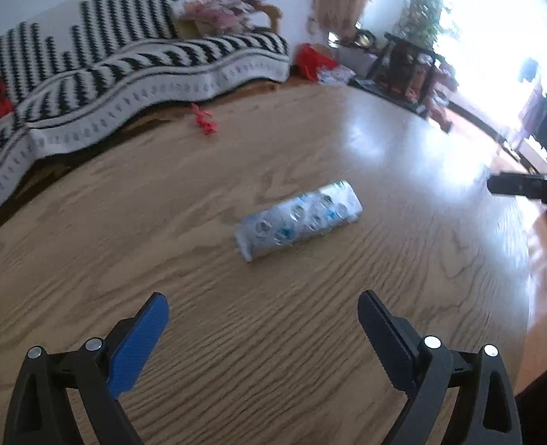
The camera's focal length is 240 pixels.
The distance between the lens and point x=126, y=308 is 14 cm.
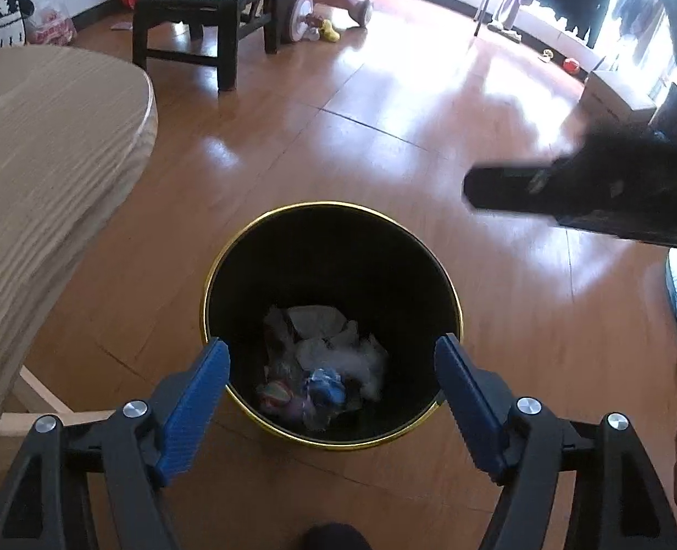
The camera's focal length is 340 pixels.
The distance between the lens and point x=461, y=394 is 9 cm.
